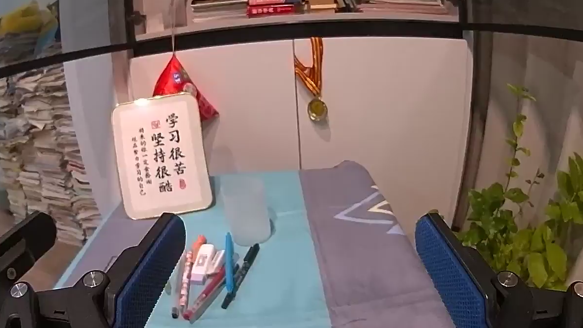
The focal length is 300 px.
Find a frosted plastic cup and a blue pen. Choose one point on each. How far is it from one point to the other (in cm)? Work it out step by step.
Frosted plastic cup: at (242, 194), depth ≈ 48.5 cm
Blue pen: at (228, 239), depth ≈ 46.5 cm
Difference across the image ≈ 7.7 cm
Depth difference = 48.5 - 46.5 = 2.0 cm
Straight-line distance = √(difference across the image² + depth difference²) = √(7.7² + 2.0²) = 8.0 cm
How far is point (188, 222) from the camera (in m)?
0.536
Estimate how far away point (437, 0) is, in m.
0.856
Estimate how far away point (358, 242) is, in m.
0.463
